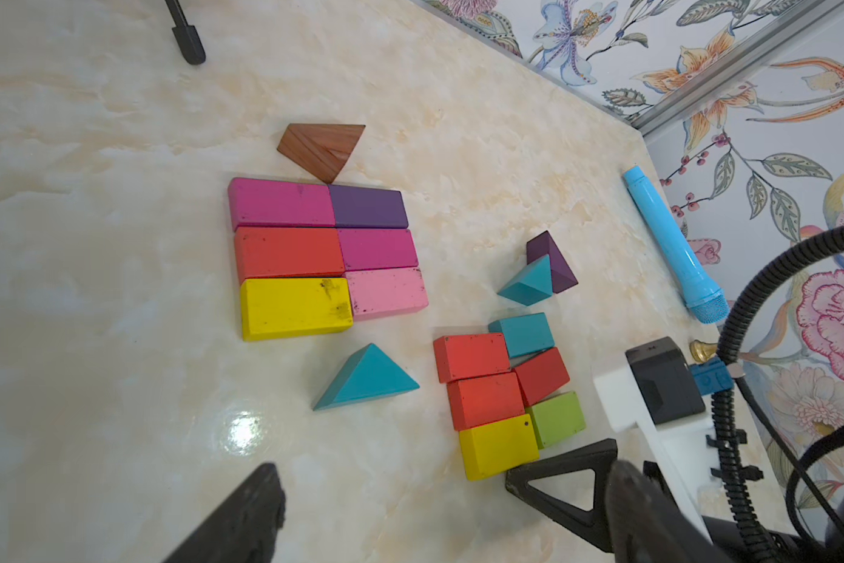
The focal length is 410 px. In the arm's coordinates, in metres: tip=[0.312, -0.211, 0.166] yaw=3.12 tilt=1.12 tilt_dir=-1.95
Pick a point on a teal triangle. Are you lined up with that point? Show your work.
Teal triangle: at (370, 377)
Where the gripper would land if lowered straight down: (261, 501)
Offset right in the image ~ 0.039 m
Offset up in the image ~ 0.058 m
Image right, in the arm's axes = (cos(yaw), sin(yaw)) = (cos(3.12), sin(3.12)) = (-1.000, 0.022)
Image up, in the arm's axes = (-sin(yaw), cos(yaw)) = (-0.022, -1.000)
Move = offset right * image right + offset up * image up = 0.039 * (-1.000, 0.022) + 0.058 * (-0.022, -1.000) = (-0.040, -0.057) m
Target = tip + move = (0.312, -0.211) + (-0.040, -0.057) = (0.272, -0.268) m
Length of the move = sqrt((-0.040)**2 + (-0.057)**2) = 0.070 m
Lined up (within 0.02 m)? 0.070 >= 0.02, so no
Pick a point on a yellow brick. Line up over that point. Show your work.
Yellow brick: at (289, 306)
Where the gripper would land if lowered straight down: (261, 501)
Offset right in the image ~ -0.009 m (measured parallel to the ground, though from here the point appears right of the landing spot)
Offset up in the image ~ 0.091 m
Image right, in the arm's axes = (cos(yaw), sin(yaw)) = (cos(3.12), sin(3.12)) = (-1.000, 0.022)
Image up, in the arm's axes = (-sin(yaw), cos(yaw)) = (-0.022, -1.000)
Move = offset right * image right + offset up * image up = -0.009 * (-1.000, 0.022) + 0.091 * (-0.022, -1.000) = (0.007, -0.091) m
Target = tip + move = (0.312, -0.211) + (0.007, -0.091) = (0.319, -0.302) m
Length of the move = sqrt(0.007**2 + (-0.091)**2) = 0.091 m
Lined up before moving (within 0.02 m)? 0.091 >= 0.02, so no
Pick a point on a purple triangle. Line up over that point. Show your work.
Purple triangle: at (540, 245)
Where the gripper would land if lowered straight down: (261, 501)
Offset right in the image ~ 0.210 m
Offset up in the image ~ 0.206 m
Image right, in the arm's axes = (cos(yaw), sin(yaw)) = (cos(3.12), sin(3.12)) = (-1.000, 0.022)
Image up, in the arm's axes = (-sin(yaw), cos(yaw)) = (-0.022, -1.000)
Move = offset right * image right + offset up * image up = 0.210 * (-1.000, 0.022) + 0.206 * (-0.022, -1.000) = (-0.215, -0.201) m
Target = tip + move = (0.312, -0.211) + (-0.215, -0.201) = (0.097, -0.412) m
Length of the move = sqrt((-0.215)**2 + (-0.201)**2) = 0.294 m
Lined up before moving (within 0.02 m)? 0.294 >= 0.02, so no
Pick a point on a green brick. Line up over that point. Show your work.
Green brick: at (556, 415)
Where the gripper would land if lowered straight down: (261, 501)
Offset right in the image ~ 0.215 m
Offset up in the image ~ 0.060 m
Image right, in the arm's axes = (cos(yaw), sin(yaw)) = (cos(3.12), sin(3.12)) = (-1.000, 0.022)
Image up, in the arm's axes = (-sin(yaw), cos(yaw)) = (-0.022, -1.000)
Move = offset right * image right + offset up * image up = 0.215 * (-1.000, 0.022) + 0.060 * (-0.022, -1.000) = (-0.216, -0.055) m
Target = tip + move = (0.312, -0.211) + (-0.216, -0.055) = (0.096, -0.266) m
Length of the move = sqrt((-0.216)**2 + (-0.055)**2) = 0.223 m
Lined up before moving (within 0.02 m)? 0.223 >= 0.02, so no
